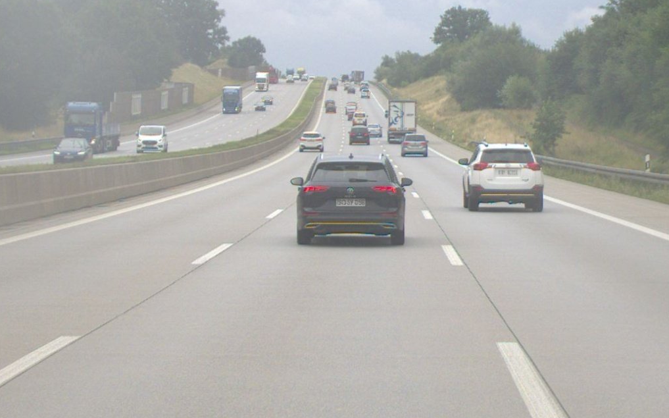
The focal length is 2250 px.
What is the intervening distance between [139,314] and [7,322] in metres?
1.41

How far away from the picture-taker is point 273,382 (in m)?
15.0

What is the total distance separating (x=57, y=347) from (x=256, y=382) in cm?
279

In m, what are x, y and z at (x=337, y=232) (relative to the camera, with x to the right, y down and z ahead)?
(0.05, 0.34, 33.33)

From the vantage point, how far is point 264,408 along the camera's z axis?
44.2 ft

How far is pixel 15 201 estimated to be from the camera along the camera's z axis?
143 ft

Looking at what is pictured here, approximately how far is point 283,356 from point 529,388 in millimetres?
2707

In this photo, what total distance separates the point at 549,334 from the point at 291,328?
2.20 meters

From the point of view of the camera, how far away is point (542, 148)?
52610 mm

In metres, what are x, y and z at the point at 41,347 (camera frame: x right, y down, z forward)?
(-2.24, 1.05, 17.29)

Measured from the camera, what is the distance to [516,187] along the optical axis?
5245cm

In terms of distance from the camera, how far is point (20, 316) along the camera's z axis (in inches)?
814

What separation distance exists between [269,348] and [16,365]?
230 centimetres

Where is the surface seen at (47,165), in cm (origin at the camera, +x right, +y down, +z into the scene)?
(-633, -95, 4971)

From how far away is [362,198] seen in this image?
3324 centimetres

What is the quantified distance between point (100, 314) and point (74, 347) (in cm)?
350

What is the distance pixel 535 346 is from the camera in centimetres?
1771

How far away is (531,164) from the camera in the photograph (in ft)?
172
